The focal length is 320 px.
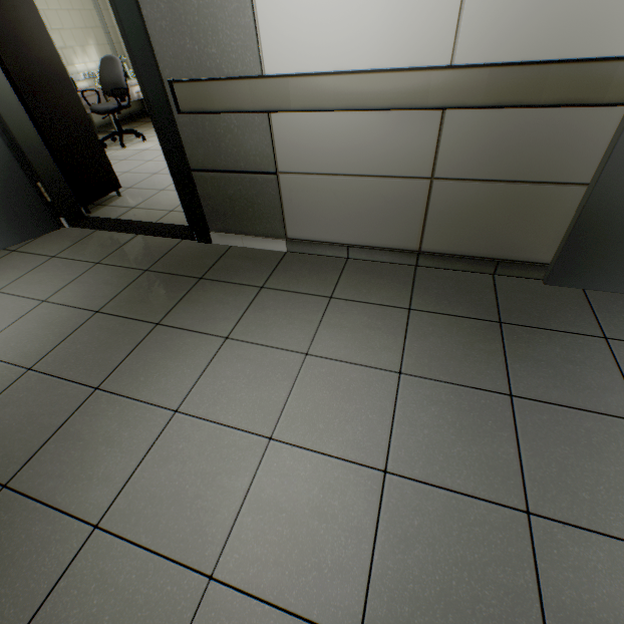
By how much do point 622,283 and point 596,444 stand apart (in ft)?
3.76

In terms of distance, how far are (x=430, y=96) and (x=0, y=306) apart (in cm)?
310

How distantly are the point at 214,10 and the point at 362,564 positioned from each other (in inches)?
103

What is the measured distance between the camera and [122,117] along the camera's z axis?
22.9 ft

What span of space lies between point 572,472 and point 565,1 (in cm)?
189

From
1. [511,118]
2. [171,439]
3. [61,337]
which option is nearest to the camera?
[171,439]

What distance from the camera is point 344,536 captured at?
3.70ft

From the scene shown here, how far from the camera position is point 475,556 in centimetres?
106

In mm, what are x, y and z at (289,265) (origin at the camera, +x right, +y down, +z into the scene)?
(-171, -353, 2430)

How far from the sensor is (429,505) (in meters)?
1.18

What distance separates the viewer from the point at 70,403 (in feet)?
5.35

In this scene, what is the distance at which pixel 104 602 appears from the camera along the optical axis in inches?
40.9

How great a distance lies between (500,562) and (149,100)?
2958mm

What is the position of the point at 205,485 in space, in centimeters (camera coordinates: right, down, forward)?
(-43, 69, 129)

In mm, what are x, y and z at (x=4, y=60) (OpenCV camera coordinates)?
(-2466, -2015, 2573)

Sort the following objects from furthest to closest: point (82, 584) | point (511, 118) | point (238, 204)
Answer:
1. point (238, 204)
2. point (511, 118)
3. point (82, 584)

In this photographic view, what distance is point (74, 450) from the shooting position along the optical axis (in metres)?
1.44

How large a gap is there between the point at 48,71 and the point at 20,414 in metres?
3.09

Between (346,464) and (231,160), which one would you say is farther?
(231,160)

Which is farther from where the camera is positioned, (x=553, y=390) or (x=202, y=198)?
(x=202, y=198)

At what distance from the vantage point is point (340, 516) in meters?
1.17

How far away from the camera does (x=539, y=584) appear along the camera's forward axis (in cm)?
100

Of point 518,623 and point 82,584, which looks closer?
point 518,623
